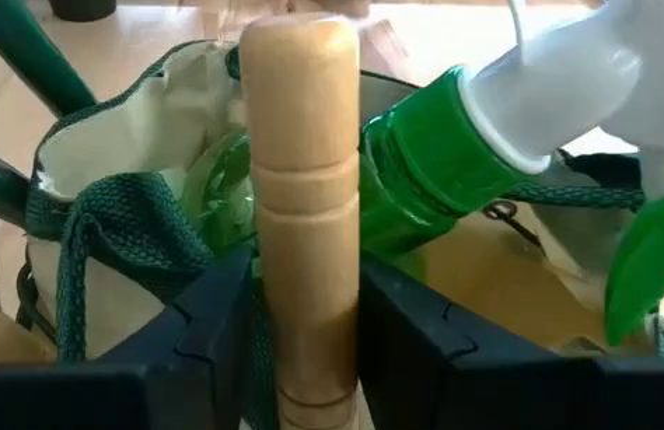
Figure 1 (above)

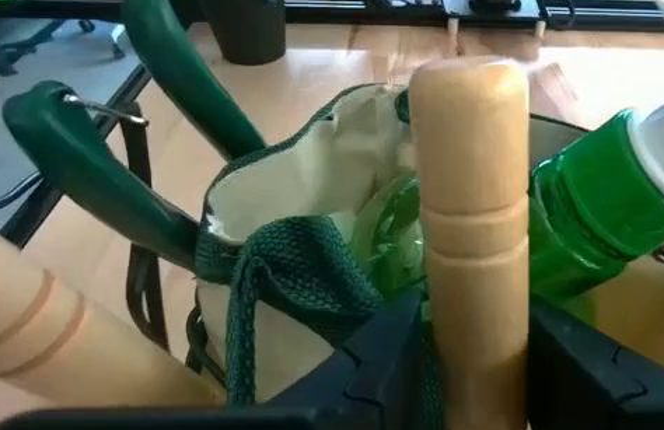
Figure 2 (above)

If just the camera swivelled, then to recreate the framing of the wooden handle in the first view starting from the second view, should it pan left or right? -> right
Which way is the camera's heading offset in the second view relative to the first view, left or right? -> left
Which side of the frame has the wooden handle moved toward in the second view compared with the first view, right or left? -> right
